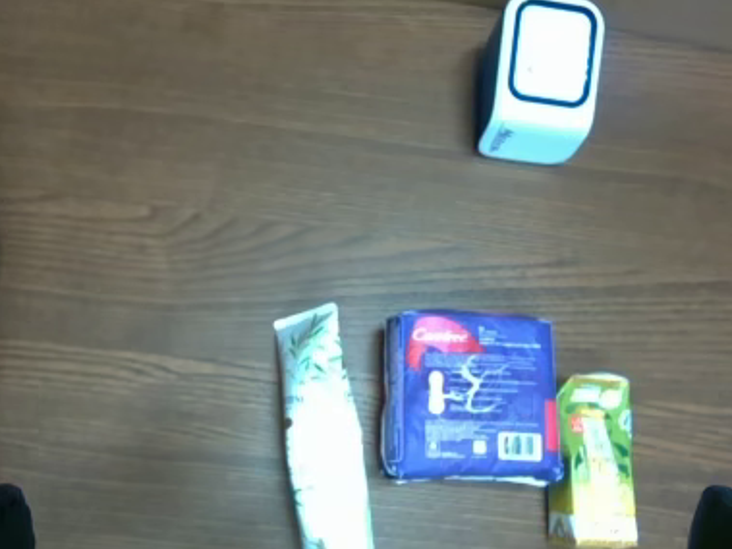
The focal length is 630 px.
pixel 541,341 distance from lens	48.4 cm
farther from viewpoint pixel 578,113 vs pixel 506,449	pixel 578,113
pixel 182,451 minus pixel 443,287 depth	-7.6 cm
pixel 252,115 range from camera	55.6 cm
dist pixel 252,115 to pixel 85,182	15.2 cm
